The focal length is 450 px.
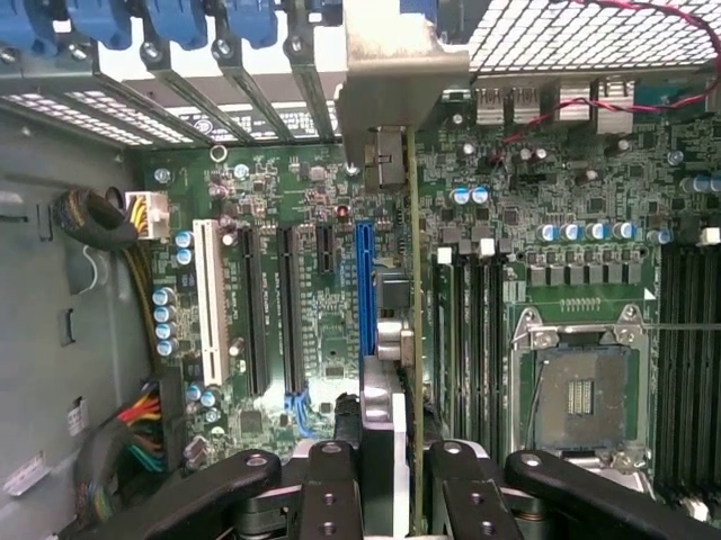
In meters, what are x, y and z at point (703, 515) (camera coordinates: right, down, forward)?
(0.183, 0.129, 0.235)

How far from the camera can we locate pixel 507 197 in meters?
0.23

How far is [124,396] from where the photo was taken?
0.22 meters

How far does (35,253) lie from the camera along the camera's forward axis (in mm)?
165

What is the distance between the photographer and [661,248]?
236mm

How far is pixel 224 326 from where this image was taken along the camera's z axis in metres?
0.24

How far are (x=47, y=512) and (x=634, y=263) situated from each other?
0.29 meters

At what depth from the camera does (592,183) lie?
0.765 feet

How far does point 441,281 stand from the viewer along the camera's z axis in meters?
0.23

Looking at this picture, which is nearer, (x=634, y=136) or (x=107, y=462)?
(x=107, y=462)

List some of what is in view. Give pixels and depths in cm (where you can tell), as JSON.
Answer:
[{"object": "green motherboard", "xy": [327, 336], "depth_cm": 24.1}, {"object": "silver metal bracket", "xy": [395, 78]}]

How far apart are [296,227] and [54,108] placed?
0.12 meters

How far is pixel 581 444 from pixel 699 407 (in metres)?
0.07

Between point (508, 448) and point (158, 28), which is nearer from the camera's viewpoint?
point (158, 28)

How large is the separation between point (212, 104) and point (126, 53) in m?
0.04

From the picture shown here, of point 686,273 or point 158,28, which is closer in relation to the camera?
point 158,28

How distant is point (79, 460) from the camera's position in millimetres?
181

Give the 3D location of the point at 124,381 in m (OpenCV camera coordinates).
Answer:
(-0.118, 0.053, 0.220)
